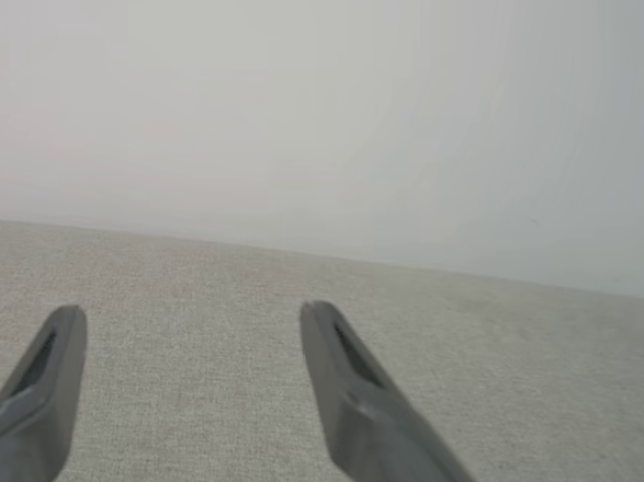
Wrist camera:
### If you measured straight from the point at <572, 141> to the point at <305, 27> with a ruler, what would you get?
366 millimeters.

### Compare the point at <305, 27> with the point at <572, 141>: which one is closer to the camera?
The point at <305, 27>.

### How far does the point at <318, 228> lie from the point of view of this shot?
734 millimeters.

